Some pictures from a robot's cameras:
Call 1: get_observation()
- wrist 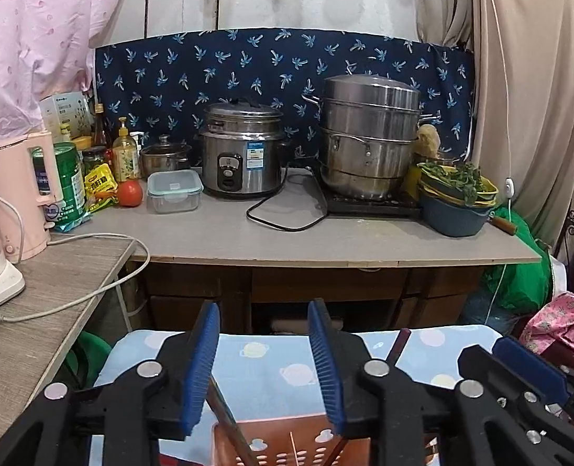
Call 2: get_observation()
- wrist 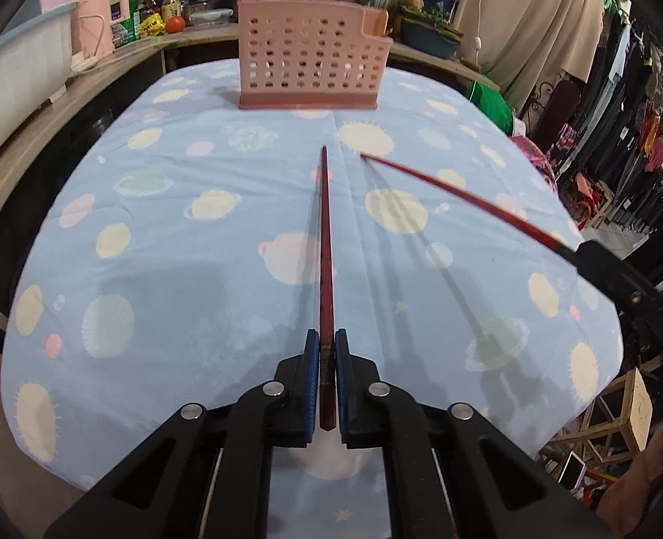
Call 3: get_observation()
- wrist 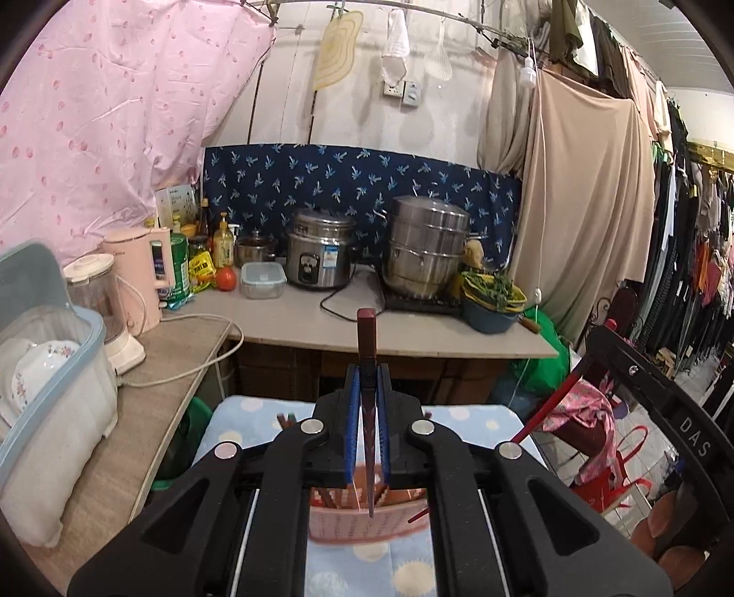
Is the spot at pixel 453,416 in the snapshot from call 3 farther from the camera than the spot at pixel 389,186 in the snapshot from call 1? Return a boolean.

False

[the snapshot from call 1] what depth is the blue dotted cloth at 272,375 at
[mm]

422 millimeters

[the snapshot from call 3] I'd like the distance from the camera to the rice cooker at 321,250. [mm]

910 millimeters

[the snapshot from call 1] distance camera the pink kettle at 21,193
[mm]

464 millimeters

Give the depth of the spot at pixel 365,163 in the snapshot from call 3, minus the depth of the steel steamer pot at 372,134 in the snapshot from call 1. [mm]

300 millimeters

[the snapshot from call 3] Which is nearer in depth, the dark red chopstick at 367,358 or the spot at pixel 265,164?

The dark red chopstick at 367,358

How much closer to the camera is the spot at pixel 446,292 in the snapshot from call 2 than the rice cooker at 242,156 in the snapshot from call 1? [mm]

666 millimeters

